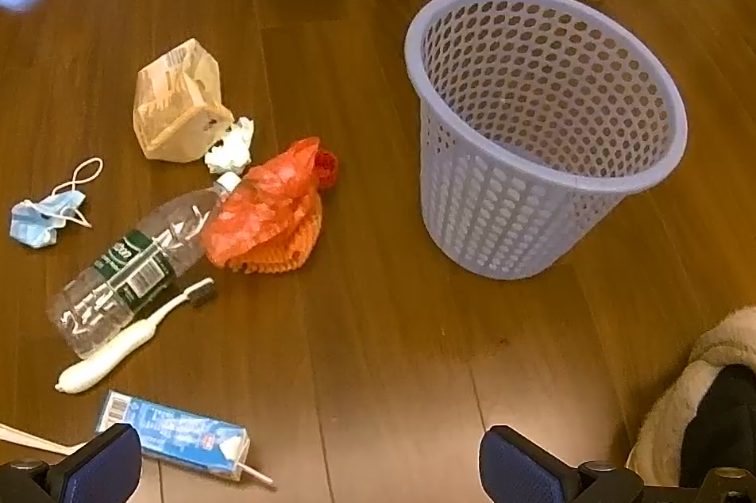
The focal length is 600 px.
Q1. If the grey slipper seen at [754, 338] were nudged away from the picture's centre line, which way would it travel, left or right?
A1. right

Q2. Suppose another picture is butted against this photo's left edge. Is the orange plastic bag seen at [264, 227] nearer that shared border than the opposite edge?
A2. yes

Q3. Should a rope on the grey slipper be pulled rightwards to centre it in the frame?
A3. no

